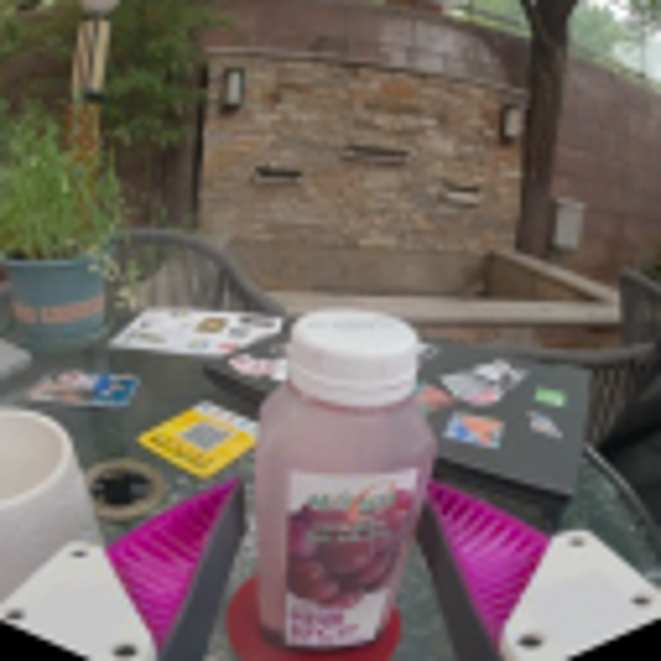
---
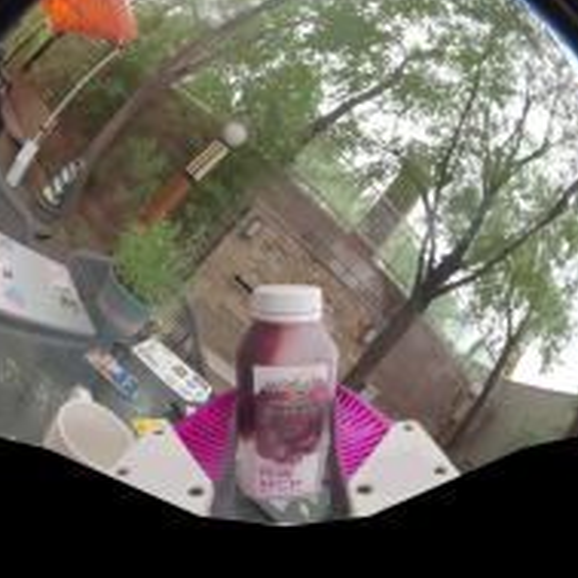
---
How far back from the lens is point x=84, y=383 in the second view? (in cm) 29.6
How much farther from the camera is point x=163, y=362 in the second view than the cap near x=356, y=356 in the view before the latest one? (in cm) 46.6
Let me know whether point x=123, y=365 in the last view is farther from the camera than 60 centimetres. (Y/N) N
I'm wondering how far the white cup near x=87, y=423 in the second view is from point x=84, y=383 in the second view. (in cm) 16.6
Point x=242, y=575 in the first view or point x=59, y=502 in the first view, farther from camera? point x=242, y=575 in the first view
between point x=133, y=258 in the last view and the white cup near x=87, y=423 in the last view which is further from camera point x=133, y=258 in the last view
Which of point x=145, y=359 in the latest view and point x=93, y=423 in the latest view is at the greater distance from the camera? point x=145, y=359 in the latest view
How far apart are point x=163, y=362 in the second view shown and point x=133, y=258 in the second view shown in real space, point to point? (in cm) 26.3
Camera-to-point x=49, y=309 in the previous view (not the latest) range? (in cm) 44.5
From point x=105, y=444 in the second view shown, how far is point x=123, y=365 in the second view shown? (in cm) 29.0
